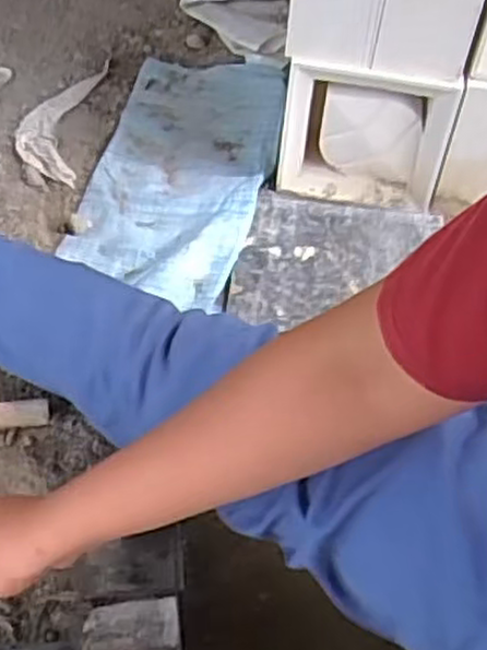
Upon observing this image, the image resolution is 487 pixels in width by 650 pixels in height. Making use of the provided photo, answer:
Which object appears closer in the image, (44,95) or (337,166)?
(337,166)

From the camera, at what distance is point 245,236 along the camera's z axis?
999 mm

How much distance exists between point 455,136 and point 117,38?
25.22 inches

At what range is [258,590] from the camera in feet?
2.486

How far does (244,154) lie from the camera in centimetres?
114.4

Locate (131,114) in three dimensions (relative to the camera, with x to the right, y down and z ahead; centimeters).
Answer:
(-16.8, -31.8, 118.3)

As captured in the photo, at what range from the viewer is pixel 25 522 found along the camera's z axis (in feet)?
1.875

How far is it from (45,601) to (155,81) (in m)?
0.813

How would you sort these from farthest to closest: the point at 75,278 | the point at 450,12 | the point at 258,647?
the point at 450,12
the point at 75,278
the point at 258,647

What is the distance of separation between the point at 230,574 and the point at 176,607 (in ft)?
0.351

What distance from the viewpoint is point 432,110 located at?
0.977 m

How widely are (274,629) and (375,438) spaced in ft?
1.009

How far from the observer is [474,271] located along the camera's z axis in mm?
372

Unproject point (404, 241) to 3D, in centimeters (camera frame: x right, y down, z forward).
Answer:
(20.6, -10.8, 101.7)

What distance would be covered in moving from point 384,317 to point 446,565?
0.198 meters

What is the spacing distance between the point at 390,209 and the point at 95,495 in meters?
0.633

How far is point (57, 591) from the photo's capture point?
73.3 cm

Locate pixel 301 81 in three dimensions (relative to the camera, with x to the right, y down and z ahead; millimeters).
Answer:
(71, -297, 953)

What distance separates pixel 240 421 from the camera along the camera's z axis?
20.02 inches

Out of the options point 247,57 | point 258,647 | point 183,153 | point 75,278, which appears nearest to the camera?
point 258,647

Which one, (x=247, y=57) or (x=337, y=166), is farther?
(x=247, y=57)

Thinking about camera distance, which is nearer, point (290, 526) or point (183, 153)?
point (290, 526)

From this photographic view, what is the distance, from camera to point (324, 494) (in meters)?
0.580
